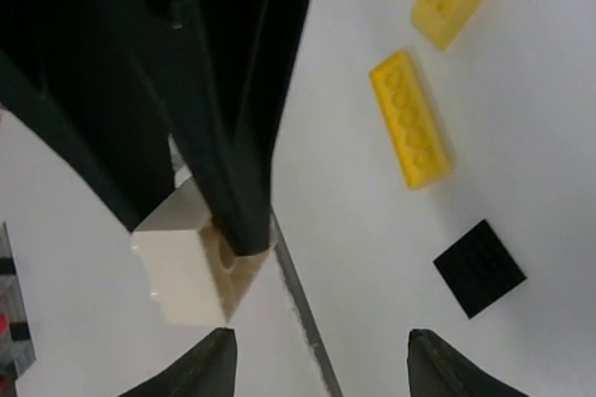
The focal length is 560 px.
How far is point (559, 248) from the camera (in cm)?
33.6
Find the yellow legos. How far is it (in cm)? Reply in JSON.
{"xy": [413, 118], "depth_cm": 39.1}
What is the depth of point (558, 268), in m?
0.34
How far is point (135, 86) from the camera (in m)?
0.16
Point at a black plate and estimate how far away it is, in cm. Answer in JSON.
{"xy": [480, 266], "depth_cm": 36.8}
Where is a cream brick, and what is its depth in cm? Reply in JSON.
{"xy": [185, 272], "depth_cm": 15.1}
